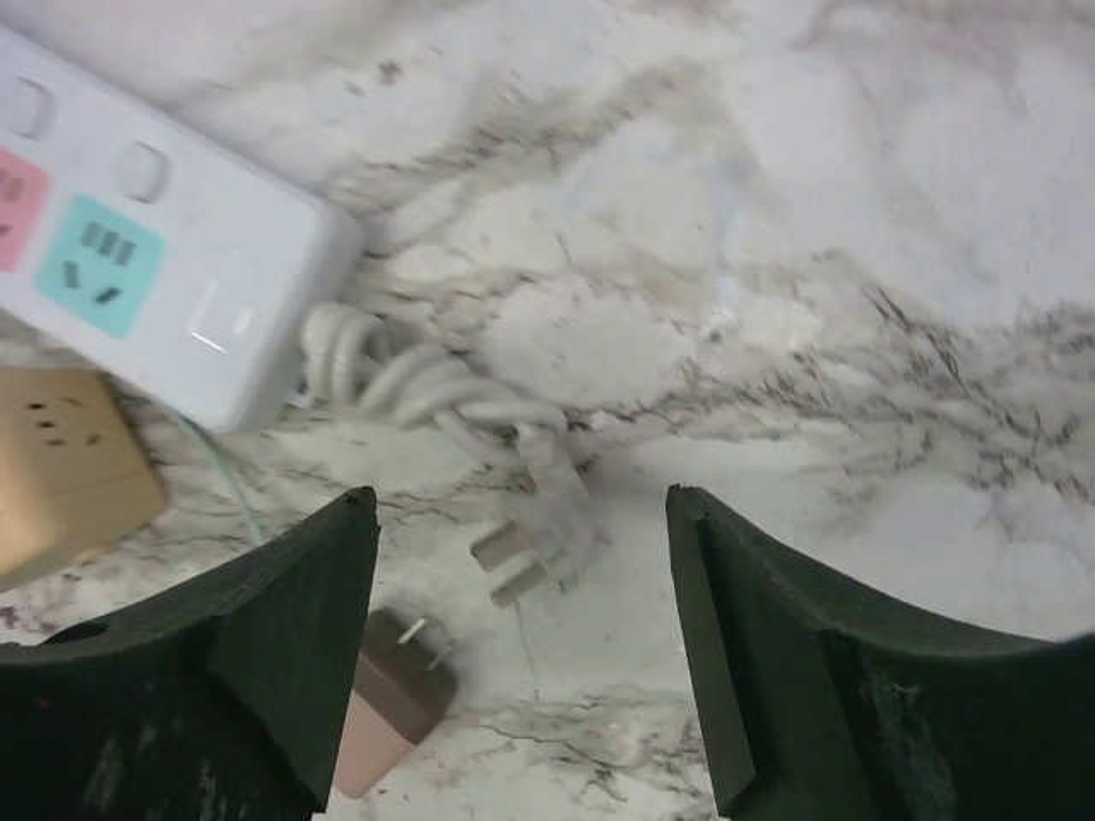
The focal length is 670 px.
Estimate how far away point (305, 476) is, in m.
0.23
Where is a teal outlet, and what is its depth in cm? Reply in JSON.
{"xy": [100, 269], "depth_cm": 20.2}
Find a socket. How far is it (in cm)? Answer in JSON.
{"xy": [81, 486], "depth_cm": 20.3}
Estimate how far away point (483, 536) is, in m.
0.23
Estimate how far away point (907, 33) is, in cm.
20.2
